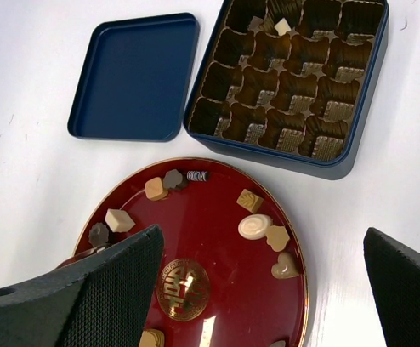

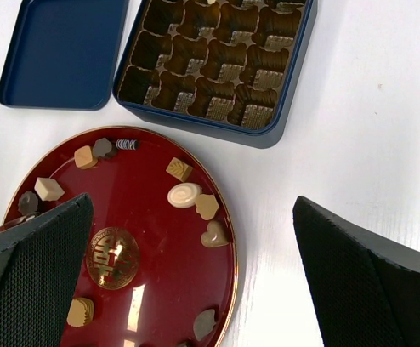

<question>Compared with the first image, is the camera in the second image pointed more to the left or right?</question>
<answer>right</answer>
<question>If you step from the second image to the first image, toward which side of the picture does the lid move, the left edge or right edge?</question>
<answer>right edge</answer>
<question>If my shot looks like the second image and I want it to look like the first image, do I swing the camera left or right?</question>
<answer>left</answer>
